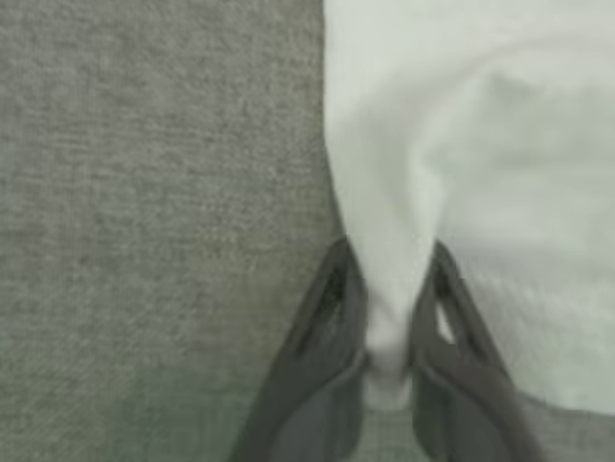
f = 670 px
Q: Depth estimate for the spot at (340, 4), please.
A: Roughly 110 millimeters from the viewpoint.
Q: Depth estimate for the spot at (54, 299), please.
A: Roughly 101 millimeters from the viewpoint.
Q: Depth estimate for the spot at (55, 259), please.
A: Roughly 101 millimeters from the viewpoint.
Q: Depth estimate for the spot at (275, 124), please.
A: Roughly 107 millimeters from the viewpoint.
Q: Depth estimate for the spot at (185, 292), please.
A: Roughly 104 millimeters from the viewpoint.
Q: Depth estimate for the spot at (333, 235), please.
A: Roughly 107 millimeters from the viewpoint.
